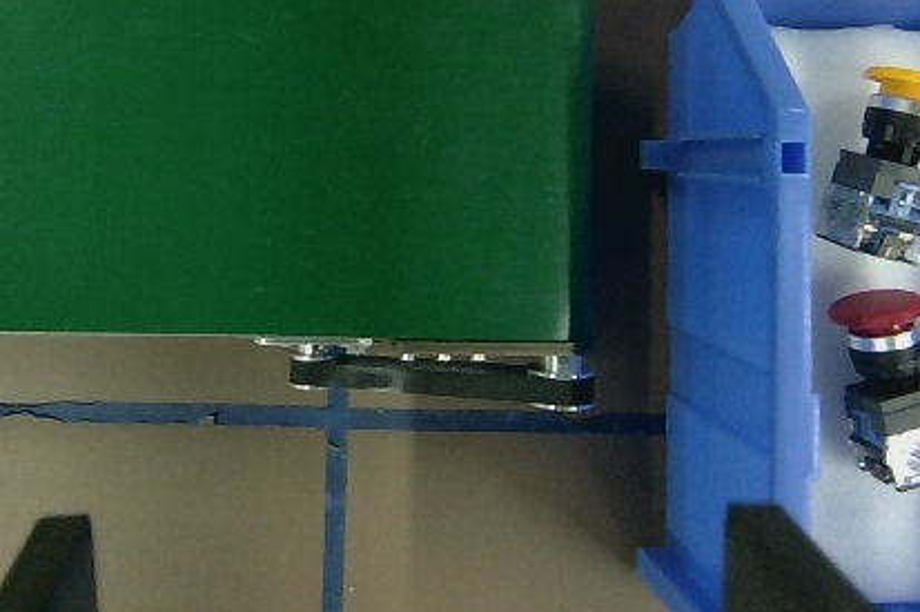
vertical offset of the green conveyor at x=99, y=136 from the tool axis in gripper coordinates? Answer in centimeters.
Move the gripper 3.8 centimeters up.
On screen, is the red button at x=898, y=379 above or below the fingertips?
The red button at x=898, y=379 appears above the fingertips in the photo.
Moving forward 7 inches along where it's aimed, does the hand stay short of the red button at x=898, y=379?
Yes.
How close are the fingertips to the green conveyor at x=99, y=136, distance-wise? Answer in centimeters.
27.4 centimeters.
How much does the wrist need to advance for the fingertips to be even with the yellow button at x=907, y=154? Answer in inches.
Close to 10.8 inches.
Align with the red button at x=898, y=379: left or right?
Going by the photo, right.
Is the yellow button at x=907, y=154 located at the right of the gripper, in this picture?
Yes.
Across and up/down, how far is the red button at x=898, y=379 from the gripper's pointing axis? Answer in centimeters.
You'd move 22.9 centimeters right and 6.6 centimeters down.
